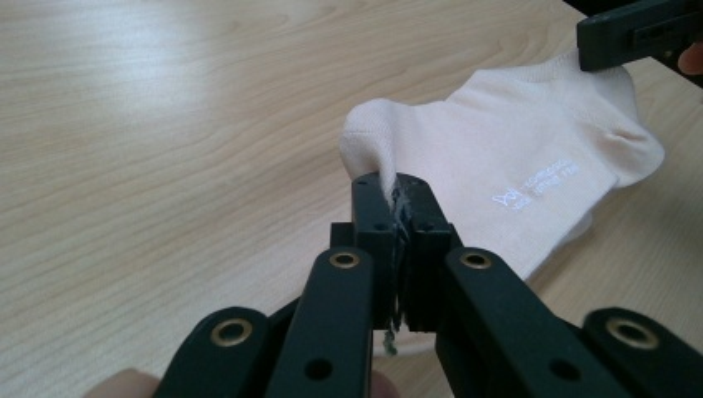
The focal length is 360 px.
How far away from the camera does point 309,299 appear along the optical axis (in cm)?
6.3

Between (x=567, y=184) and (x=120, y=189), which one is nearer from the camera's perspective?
(x=567, y=184)

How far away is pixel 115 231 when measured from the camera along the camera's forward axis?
0.508 ft

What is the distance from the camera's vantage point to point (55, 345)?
0.126 metres

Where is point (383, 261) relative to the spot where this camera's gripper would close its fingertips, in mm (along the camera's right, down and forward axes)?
(-2, 6, -33)

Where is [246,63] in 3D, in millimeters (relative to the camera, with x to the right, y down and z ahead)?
(-71, -91, 240)

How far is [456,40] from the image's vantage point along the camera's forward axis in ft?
1.087

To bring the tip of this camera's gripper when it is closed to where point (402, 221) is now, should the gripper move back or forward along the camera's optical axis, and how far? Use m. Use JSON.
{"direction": "back", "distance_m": 0.024}

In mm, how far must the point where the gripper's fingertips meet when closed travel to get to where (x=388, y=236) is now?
34

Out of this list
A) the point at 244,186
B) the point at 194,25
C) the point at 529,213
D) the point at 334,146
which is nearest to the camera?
the point at 529,213

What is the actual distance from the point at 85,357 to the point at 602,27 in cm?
25.7

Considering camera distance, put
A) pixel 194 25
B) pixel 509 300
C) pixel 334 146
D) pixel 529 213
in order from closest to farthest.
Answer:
pixel 509 300 < pixel 529 213 < pixel 334 146 < pixel 194 25

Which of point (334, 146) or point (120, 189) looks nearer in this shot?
point (120, 189)

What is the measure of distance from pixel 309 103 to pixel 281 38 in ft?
0.235

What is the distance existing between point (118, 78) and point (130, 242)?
0.362 feet

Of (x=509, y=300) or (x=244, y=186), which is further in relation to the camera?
(x=244, y=186)

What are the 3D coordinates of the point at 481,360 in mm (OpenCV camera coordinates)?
(23, 28, 63)

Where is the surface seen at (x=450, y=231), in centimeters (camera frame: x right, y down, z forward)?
(2.1, 0.7, 7.8)

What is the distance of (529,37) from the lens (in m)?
0.376

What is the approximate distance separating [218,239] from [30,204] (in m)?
0.079

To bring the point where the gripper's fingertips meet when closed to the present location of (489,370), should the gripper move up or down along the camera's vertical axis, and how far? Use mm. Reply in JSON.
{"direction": "down", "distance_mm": 19}

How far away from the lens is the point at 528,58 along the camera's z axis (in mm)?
345

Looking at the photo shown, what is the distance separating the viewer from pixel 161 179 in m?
0.175

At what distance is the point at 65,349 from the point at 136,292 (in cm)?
2.8

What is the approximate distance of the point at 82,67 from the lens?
8.06 inches

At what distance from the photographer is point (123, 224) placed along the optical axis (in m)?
0.157

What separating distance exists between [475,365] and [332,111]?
0.630 ft
